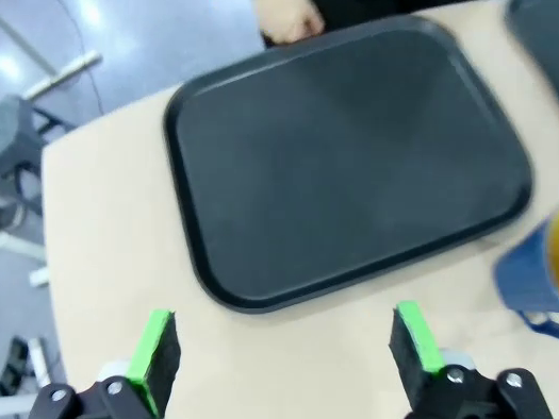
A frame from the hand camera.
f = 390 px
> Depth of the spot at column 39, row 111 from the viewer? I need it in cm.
124.9 centimeters.
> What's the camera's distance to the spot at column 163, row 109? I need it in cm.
39.4 centimeters.
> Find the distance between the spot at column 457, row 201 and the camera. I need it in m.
0.330 meters.
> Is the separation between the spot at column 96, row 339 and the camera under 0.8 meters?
Yes.
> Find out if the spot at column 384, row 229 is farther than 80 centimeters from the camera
No.
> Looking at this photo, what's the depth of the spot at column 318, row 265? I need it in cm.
33.2 centimeters.
